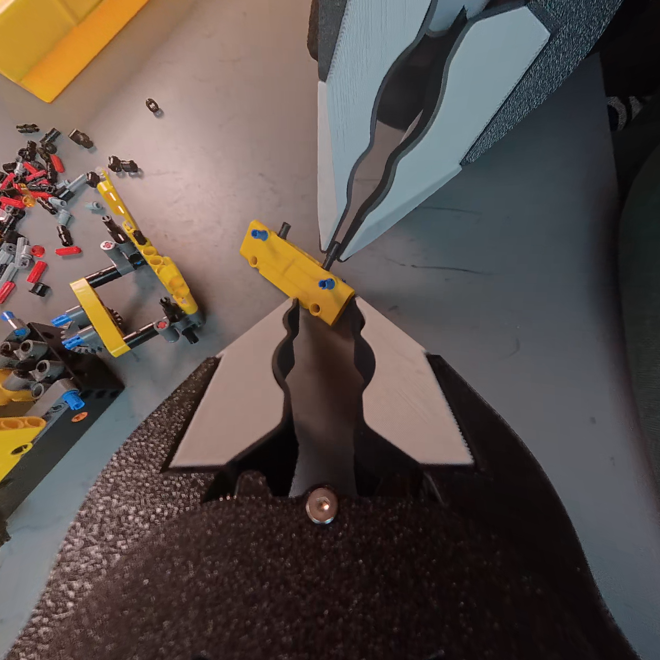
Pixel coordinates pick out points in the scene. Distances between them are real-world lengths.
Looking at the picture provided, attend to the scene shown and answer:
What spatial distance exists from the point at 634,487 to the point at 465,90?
0.174m

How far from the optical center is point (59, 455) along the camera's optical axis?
6.03 inches

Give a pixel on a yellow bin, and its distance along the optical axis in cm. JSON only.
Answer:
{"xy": [53, 43], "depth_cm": 20.3}

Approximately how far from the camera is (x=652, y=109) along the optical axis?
147 mm

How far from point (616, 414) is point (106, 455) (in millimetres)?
259

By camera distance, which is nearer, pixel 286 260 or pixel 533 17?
pixel 533 17

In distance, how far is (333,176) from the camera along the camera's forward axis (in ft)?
0.375

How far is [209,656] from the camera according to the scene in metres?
0.037

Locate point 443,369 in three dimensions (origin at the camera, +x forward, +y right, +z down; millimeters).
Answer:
(89, 36, 13)

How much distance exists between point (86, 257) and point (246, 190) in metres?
0.119

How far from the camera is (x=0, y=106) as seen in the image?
23.7 cm

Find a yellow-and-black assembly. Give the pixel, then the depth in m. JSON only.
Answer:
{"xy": [132, 293], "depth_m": 0.177}

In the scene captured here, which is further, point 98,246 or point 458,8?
point 98,246

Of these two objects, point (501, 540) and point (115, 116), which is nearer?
point (501, 540)

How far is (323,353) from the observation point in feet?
0.497

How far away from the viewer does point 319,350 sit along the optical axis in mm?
152

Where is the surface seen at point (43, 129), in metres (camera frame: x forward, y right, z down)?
(0.224, -0.232, -0.162)

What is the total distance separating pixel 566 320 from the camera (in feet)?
0.452

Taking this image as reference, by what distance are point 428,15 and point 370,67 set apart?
2.0 centimetres
